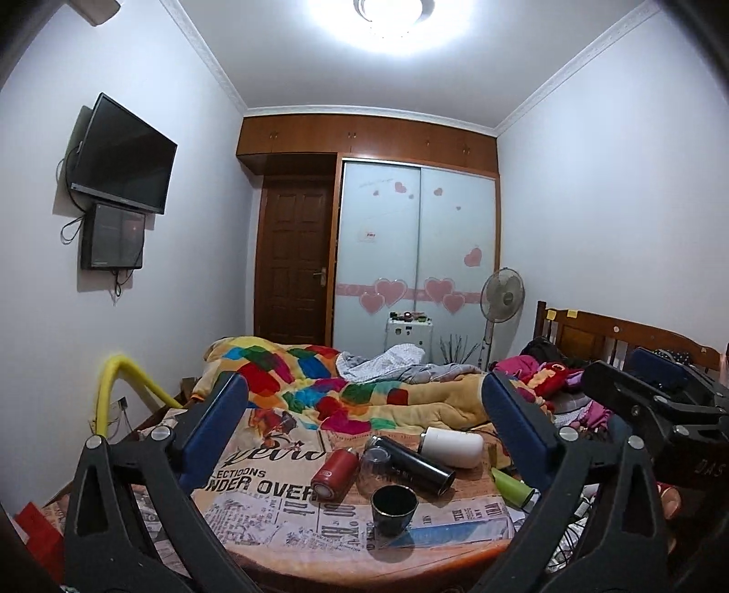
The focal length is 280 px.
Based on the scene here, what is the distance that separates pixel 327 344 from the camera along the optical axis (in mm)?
2450

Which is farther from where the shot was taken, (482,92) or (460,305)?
(460,305)

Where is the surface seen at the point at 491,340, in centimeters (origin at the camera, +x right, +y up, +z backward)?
(122.3, -45.1, -248.8)

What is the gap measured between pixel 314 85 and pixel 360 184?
101.7cm

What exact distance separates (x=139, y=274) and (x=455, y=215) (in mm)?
2505

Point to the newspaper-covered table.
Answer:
[274,538]

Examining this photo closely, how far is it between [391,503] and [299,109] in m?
2.91

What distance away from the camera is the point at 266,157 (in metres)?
2.38

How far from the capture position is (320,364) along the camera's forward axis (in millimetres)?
1291

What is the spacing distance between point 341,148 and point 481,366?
2320mm

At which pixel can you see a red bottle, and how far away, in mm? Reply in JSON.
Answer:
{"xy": [334, 473], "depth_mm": 442}

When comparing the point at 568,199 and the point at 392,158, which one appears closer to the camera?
the point at 568,199

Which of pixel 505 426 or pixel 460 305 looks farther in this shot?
pixel 460 305

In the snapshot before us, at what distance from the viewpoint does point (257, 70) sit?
1553mm

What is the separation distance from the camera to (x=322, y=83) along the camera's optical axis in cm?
184.5

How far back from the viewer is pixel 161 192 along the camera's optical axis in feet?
3.94

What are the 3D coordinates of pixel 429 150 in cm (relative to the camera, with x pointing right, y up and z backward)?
(60.7, 135.5, -235.1)

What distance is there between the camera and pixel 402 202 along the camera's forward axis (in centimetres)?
241.0

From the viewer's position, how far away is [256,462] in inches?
20.11
